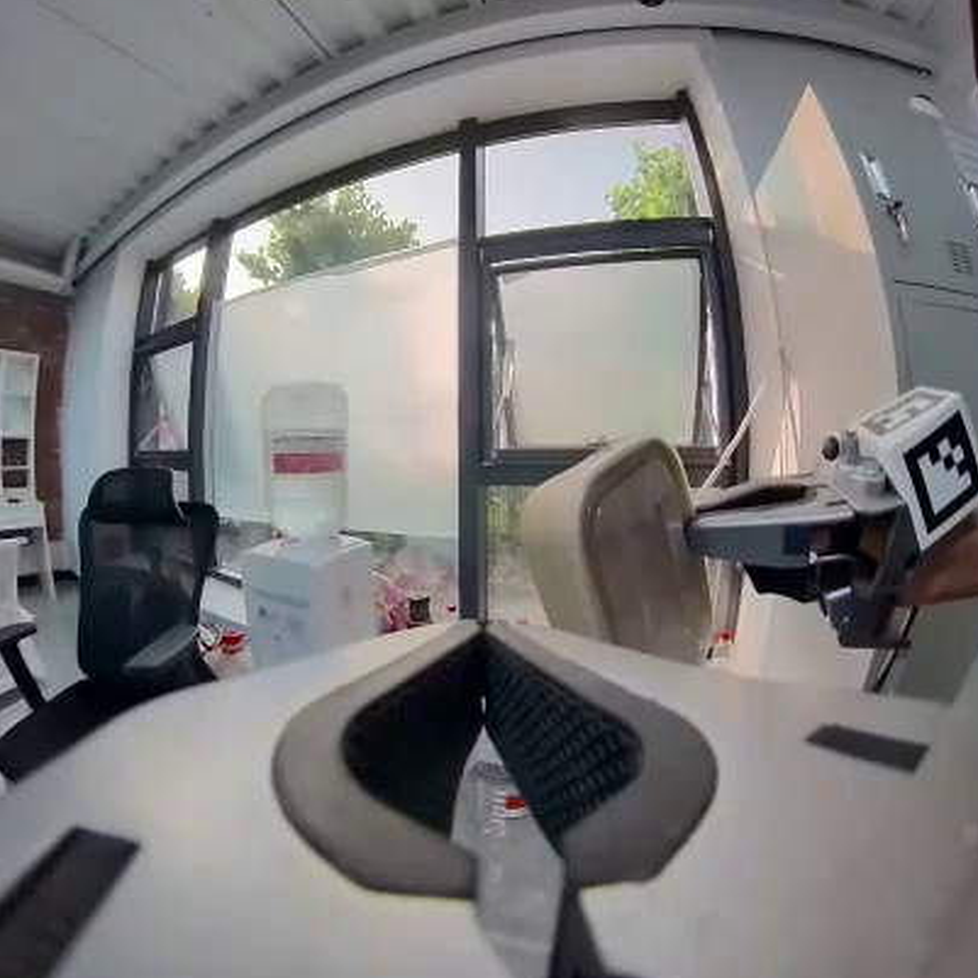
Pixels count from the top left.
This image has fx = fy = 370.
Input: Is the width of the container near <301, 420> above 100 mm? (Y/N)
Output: Y
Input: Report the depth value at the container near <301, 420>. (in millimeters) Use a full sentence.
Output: The container near <301, 420> appears at a camera distance of 1007 mm.
